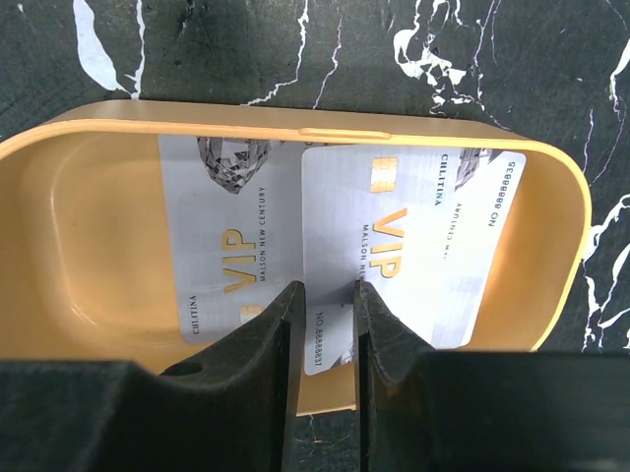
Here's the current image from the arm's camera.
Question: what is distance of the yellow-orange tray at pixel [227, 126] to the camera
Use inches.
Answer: 4.1 inches.

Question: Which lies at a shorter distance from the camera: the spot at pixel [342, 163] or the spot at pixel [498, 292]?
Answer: The spot at pixel [342, 163].

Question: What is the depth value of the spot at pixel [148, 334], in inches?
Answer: 6.6 inches.

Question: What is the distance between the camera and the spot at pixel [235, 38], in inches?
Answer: 5.4 inches.

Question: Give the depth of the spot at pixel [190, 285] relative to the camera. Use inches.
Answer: 6.4 inches.

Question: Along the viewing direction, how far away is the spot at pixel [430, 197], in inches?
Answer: 5.7 inches.

